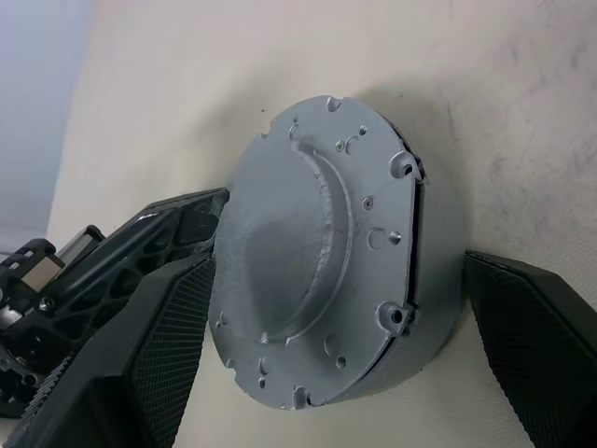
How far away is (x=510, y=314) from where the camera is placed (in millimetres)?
75

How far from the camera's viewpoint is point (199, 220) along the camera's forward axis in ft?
0.45

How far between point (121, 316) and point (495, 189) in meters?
0.10

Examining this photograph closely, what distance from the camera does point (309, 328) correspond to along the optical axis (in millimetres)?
101

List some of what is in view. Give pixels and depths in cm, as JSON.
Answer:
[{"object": "flat silver lid", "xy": [298, 243], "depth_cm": 10.4}, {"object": "round silver motor housing", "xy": [434, 290], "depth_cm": 8.4}]

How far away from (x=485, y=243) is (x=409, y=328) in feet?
0.12

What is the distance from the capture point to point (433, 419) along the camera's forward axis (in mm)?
100

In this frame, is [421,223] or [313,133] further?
[313,133]

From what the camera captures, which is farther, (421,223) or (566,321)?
(421,223)

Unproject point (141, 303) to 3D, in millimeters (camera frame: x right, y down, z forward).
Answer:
(-29, 15, 68)

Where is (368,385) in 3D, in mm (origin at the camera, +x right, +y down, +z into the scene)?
(19, 41, 93)

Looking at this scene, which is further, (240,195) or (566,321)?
(240,195)

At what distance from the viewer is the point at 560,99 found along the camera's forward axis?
89 millimetres

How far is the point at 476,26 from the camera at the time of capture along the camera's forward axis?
0.11 meters

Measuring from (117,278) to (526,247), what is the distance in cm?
12.7

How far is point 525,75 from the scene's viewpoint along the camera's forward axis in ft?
0.31

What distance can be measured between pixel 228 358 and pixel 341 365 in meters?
0.05

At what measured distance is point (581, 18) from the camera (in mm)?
89
